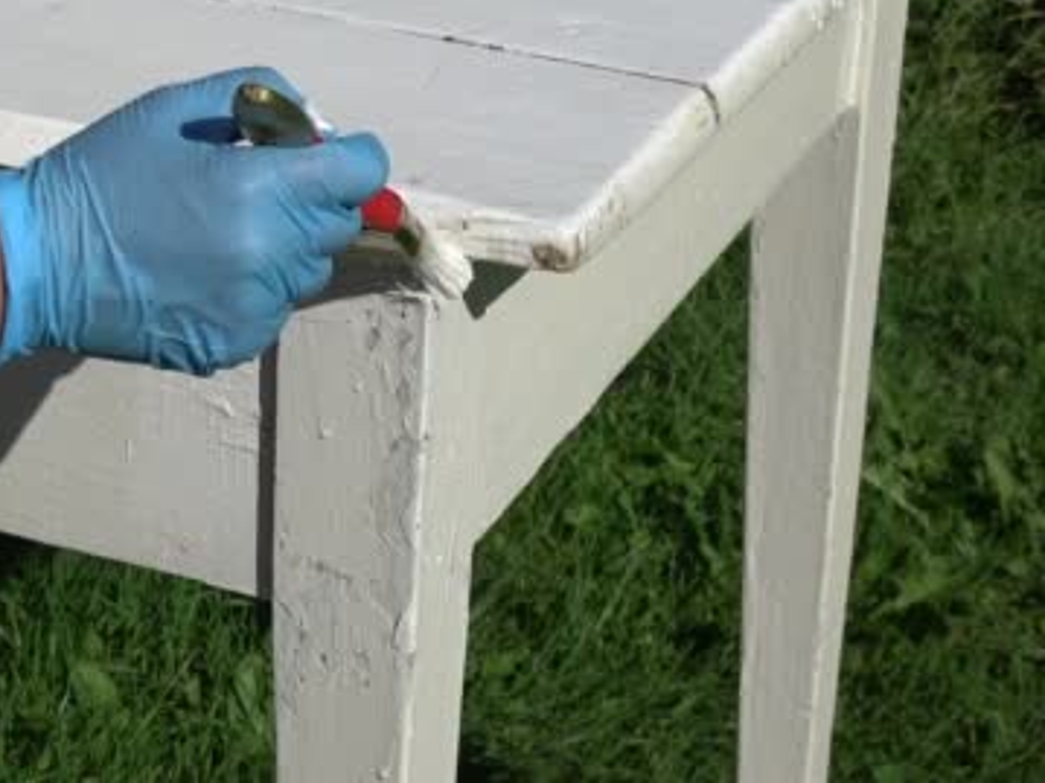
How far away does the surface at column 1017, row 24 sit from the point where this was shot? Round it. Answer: That's 367 cm.
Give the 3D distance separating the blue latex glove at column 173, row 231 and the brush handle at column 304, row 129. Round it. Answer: Roughly 6 cm.
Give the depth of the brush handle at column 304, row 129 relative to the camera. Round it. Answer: Estimated at 161 cm.
